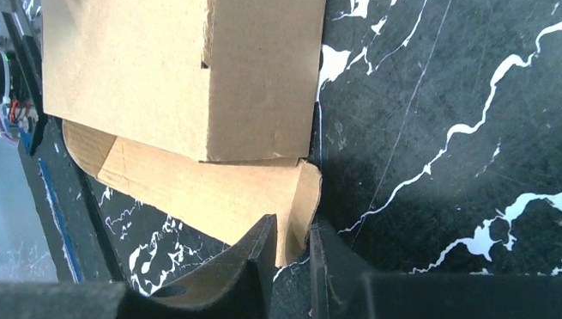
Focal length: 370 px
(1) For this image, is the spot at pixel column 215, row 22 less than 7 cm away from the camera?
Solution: no
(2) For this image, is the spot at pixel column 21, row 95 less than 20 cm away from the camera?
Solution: no
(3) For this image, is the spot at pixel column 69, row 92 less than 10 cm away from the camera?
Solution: no
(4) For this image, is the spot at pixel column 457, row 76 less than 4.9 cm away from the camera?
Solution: no
